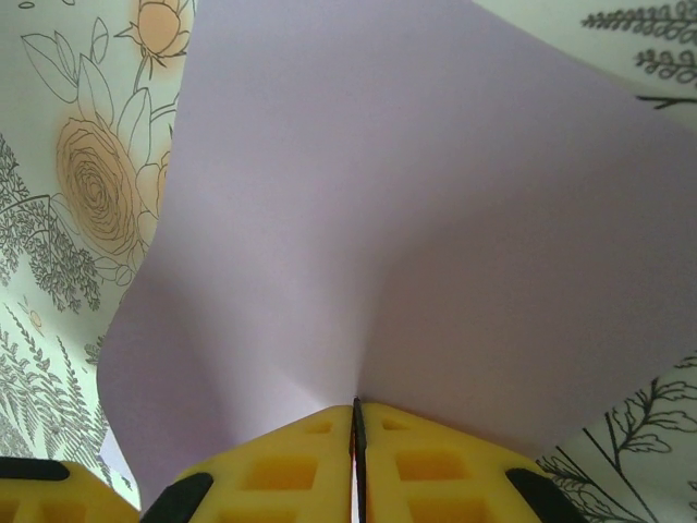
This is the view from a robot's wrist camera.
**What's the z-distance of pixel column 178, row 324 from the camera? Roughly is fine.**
5 in

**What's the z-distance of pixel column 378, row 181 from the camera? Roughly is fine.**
3 in

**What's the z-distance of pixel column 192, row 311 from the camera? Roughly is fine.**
4 in

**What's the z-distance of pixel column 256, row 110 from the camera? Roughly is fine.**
3 in

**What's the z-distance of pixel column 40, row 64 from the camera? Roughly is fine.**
5 in

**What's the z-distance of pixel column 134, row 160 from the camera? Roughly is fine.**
4 in

